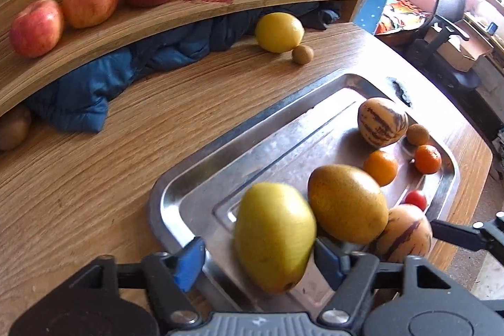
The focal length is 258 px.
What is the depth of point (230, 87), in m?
0.262
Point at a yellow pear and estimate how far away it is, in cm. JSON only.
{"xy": [275, 238], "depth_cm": 13.3}
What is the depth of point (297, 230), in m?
0.136
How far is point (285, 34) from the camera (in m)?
0.275
